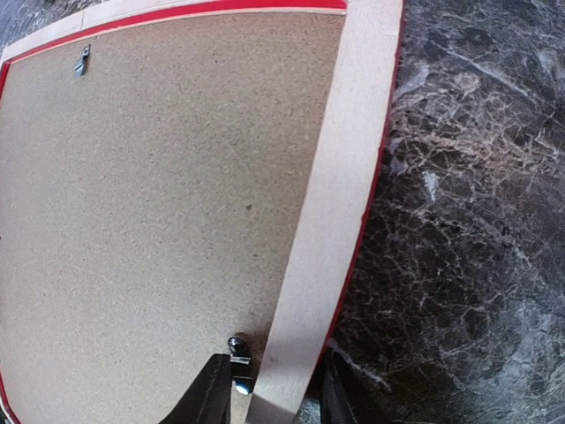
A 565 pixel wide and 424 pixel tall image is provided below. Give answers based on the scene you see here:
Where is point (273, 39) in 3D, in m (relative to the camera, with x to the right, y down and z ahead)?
(-0.001, -0.064, 0.100)

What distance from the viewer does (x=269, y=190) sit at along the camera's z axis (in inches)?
3.93

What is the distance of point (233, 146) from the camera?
0.10 meters

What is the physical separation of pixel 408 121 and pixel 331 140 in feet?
0.09

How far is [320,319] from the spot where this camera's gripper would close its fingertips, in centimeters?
2.5

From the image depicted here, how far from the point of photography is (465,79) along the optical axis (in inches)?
3.06

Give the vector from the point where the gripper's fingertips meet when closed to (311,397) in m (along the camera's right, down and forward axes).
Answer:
(0.013, 0.016, 0.004)

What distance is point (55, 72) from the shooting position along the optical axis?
15.1 centimetres

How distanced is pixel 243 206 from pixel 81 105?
0.12 metres

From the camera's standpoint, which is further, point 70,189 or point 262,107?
point 70,189

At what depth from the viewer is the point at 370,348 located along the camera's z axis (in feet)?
0.30

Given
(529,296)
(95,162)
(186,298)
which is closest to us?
(529,296)

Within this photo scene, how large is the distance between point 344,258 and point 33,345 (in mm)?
226

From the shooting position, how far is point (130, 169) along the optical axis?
12.1cm

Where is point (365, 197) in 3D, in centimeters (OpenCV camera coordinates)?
(2.5, -0.4, 8.1)

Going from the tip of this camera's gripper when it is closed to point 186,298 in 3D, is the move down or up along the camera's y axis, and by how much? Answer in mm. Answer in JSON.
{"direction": "up", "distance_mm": 19}

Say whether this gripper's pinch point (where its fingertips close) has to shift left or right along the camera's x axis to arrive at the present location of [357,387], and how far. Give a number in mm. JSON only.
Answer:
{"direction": "right", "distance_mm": 21}

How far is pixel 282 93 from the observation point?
0.10 m

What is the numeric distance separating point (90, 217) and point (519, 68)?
18.8 centimetres

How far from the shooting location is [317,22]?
0.09m

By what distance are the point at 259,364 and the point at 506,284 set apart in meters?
0.09

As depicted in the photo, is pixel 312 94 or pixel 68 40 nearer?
pixel 312 94

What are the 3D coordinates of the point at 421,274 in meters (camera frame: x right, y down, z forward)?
(0.046, 0.019, 0.085)

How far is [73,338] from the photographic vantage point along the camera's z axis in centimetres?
13.5

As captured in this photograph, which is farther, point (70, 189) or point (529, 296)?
point (70, 189)

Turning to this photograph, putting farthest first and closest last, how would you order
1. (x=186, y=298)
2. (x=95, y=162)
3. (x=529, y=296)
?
(x=95, y=162) > (x=186, y=298) > (x=529, y=296)
